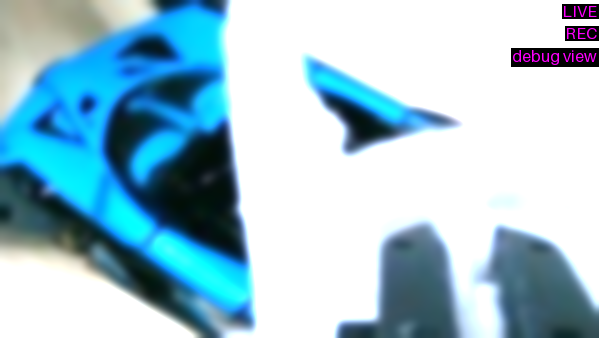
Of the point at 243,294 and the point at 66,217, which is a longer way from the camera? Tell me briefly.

It would be the point at 66,217.

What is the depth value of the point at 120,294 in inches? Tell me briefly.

Looks like 6.3 inches.

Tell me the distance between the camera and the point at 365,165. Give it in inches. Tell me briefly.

The camera is 5.2 inches from the point at 365,165.

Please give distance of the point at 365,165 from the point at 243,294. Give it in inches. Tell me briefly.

Just about 1.3 inches.

